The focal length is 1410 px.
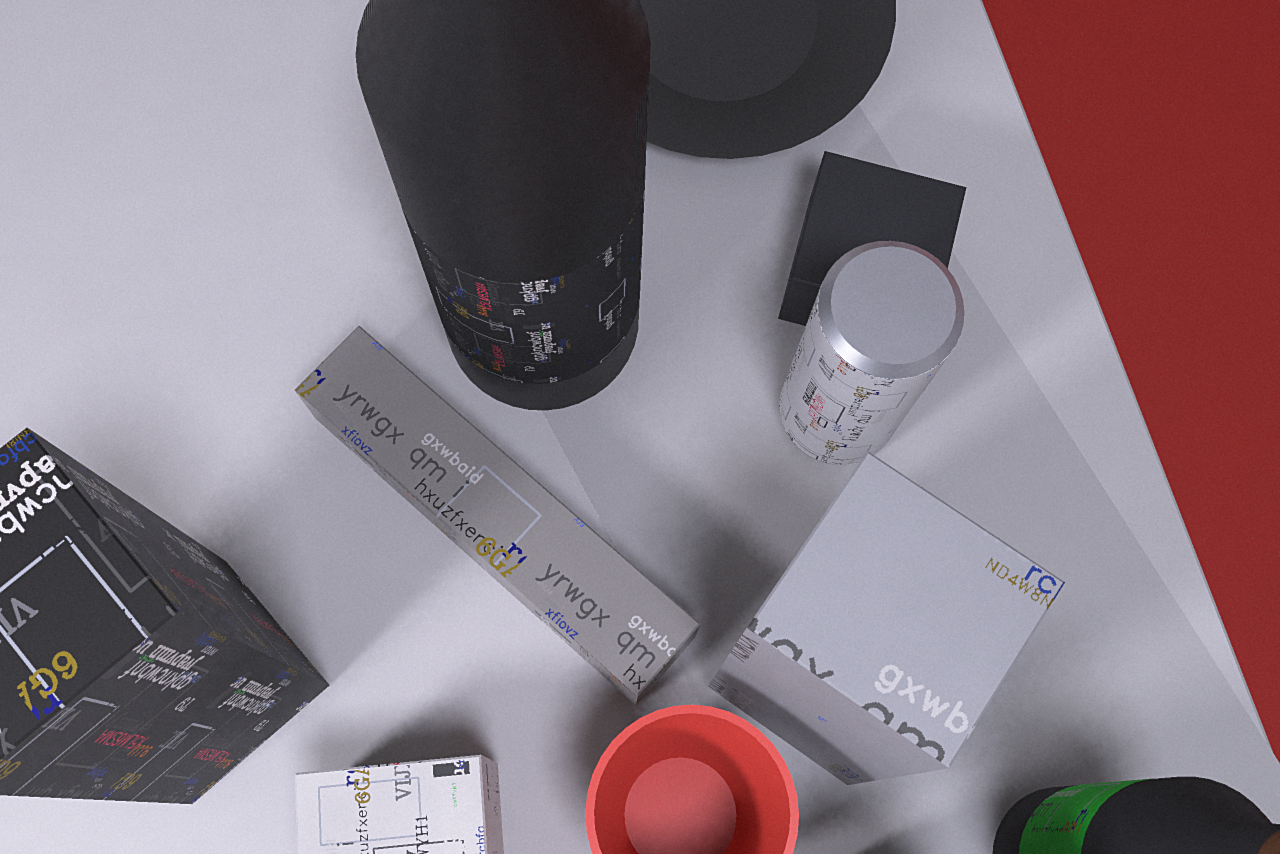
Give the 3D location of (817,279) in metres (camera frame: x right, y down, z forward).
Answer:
(0.075, -0.063, 0.597)

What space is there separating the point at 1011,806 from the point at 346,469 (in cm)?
32.0

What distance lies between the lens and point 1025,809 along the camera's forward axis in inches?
22.19

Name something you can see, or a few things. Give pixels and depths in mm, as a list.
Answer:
- box (125, 644): 387 mm

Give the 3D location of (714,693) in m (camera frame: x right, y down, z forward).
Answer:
(0.032, 0.113, 0.599)

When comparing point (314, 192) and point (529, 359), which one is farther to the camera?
point (314, 192)

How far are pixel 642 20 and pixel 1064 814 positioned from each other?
0.315 meters

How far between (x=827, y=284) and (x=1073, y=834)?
0.210 metres

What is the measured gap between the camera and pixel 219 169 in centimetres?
66.1

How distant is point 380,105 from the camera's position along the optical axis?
40.8 cm

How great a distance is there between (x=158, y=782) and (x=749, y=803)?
0.224m

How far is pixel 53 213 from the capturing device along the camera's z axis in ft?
2.146

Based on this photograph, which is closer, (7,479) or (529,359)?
(7,479)

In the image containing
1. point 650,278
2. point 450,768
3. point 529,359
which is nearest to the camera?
point 450,768

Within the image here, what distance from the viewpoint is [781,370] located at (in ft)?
2.096

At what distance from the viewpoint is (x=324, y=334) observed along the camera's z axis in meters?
0.640

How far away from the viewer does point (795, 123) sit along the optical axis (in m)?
0.657

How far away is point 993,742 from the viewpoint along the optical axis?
59.5cm
